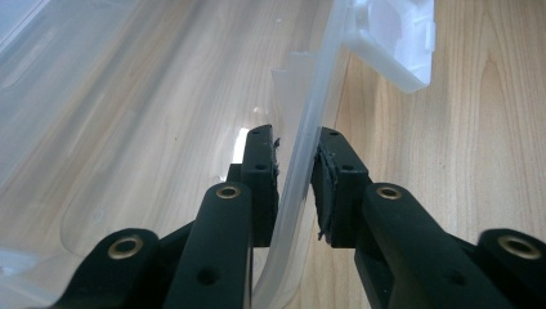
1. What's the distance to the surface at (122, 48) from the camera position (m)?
It's about 0.282m away.
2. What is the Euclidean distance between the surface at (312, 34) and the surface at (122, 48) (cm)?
Straight line: 19.0cm.
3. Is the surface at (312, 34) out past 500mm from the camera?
nope
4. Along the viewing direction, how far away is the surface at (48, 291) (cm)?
Approximately 17.9cm.
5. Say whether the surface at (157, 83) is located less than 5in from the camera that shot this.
nope
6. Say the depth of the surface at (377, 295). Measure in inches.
That's 2.7in.
